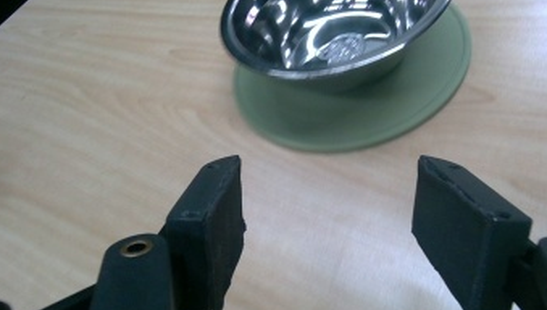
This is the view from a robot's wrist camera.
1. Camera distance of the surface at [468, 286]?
That's 7.1 centimeters.
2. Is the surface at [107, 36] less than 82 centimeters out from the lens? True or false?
true
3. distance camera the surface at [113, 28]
The depth is 37.5 centimeters.
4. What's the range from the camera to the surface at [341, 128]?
I'd estimate 20.4 centimeters.
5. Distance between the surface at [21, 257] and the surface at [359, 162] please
approx 22.9 centimeters
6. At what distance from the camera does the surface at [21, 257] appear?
It's 24.2 centimeters away.
